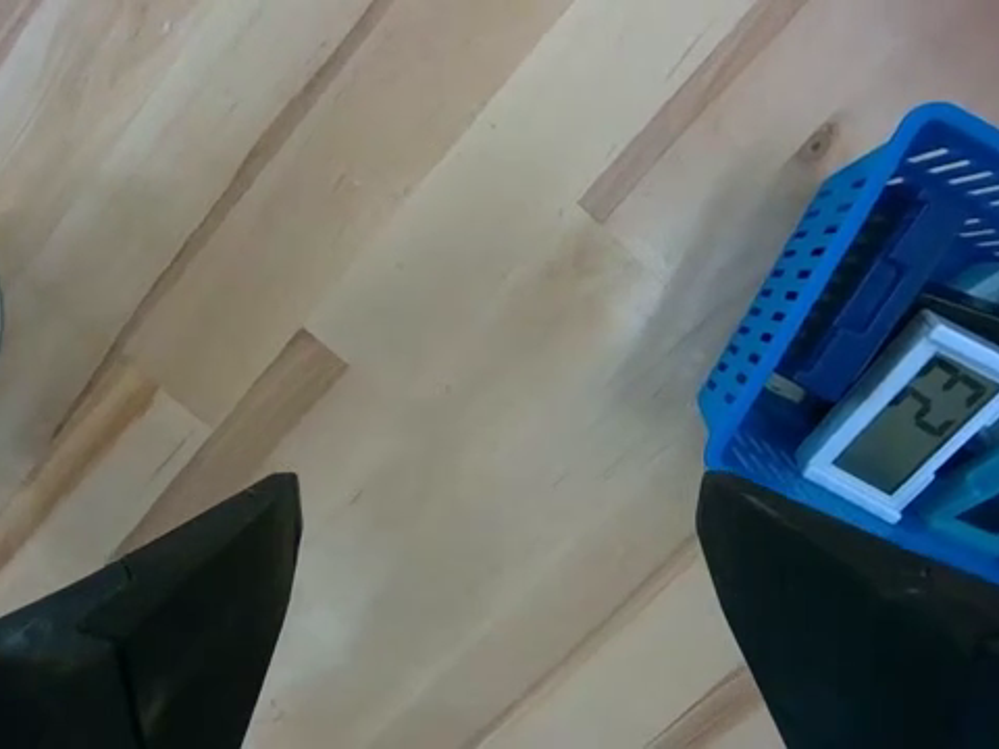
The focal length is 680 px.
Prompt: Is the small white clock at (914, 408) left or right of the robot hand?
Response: I'm going with right.

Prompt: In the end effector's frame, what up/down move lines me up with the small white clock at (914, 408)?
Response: The TCP, moving up or down in the gripper's frame to center on the small white clock at (914, 408), needs to go 0.9 inches down.

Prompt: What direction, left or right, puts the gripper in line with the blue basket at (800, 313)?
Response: Right, judging by the image.

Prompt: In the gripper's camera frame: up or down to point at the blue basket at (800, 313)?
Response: Head up to aim at the blue basket at (800, 313).

